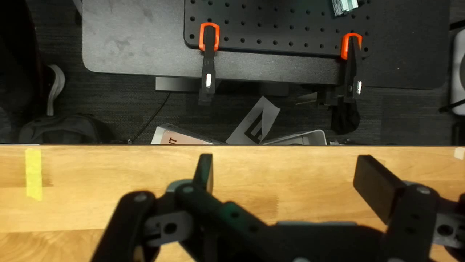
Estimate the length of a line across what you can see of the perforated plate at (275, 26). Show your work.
Actual span ≈ 35.4 cm
Edge pixels: (184, 28), (370, 28)
Span in the image = 370 - 184 = 186 px
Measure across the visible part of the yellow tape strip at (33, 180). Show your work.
Actual span ≈ 8.6 cm
Edge pixels: (33, 148), (34, 198)
Span in the image = sqrt((34 - 33)^2 + (198 - 148)^2) = 50 px
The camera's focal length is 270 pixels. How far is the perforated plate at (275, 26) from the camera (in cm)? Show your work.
Depth = focal length * actual span / span in the image = 270 * 35.4 / 186 = 51.4 cm
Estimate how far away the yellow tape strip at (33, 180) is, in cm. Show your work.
Depth = focal length * actual span / span in the image = 270 * 8.6 / 50 = 46.4 cm
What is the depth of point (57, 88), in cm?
112.1
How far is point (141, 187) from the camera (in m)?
0.480
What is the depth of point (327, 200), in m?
0.528
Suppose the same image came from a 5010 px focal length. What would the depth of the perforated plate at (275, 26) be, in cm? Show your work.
Depth = focal length * actual span / span in the image = 5010 * 35.4 / 186 = 953.5 cm
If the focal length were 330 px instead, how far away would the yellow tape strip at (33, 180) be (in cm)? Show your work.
Depth = focal length * actual span / span in the image = 330 * 8.6 / 50 = 56.8 cm
